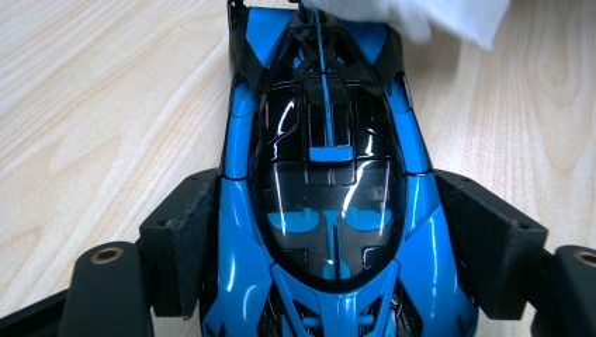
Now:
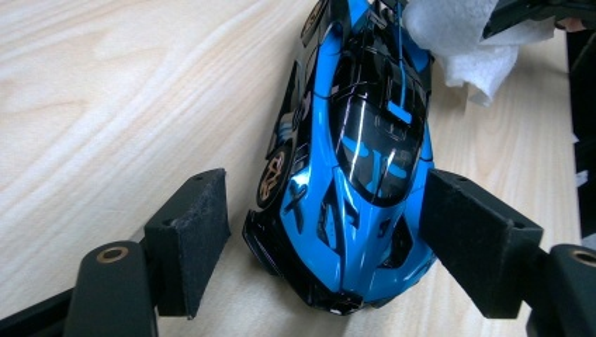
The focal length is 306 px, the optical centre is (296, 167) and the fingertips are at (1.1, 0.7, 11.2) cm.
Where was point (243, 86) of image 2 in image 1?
[209, 151]
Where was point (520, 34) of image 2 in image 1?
out of view
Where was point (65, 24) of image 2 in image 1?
[22, 146]
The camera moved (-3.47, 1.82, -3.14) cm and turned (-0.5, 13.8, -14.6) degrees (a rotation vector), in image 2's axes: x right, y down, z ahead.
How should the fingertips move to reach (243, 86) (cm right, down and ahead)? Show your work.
Same point in image 1: (209, 151)
Lens distortion: small
With the camera's turn undone = (209, 151) rotated by (0.5, -13.8, 14.6) degrees = (131, 113)
Parallax in x = 131 - 243 = -112 px
Pixels from centre = 131 - 296 = -165 px
Depth = (focal length × move right - pixels from centre × move ahead) / parallax = (306 × (-3.47) - (-165) × (-3.14)) / (-112) = (-1061.82 - 518.1) / (-112) = -1579.92 / (-112) = 14.1 cm
Right of the camera = (x - centre x) × depth / focal length = (243 - 296) × 14.1 / 306 = -2.4 cm
Down from the camera = (y - centre y) × depth / focal length = (86 - 167) × 14.1 / 306 = -3.7 cm
From the fingertips = (right, down, depth) - fingertips = (-2.4, -3.7, 14.1) - (1.1, 0.7, 11.2) = (-3.5, -4.4, 2.9) cm
Would the fingertips close on that exact spot? no
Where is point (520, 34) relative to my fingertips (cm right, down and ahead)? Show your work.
Same point in image 1: out of view, so can't triangulate
Depth by eye ≈ 14.2 cm
Right of the camera ≈ 10.6 cm
Down from the camera ≈ -6.3 cm
From the fingertips = (right, down, depth) - fingertips = (10.6, -6.3, 14.2) - (1.1, 0.7, 11.2) = (9.5, -7.0, 3.0) cm
Would the fingertips close on that exact spot? no
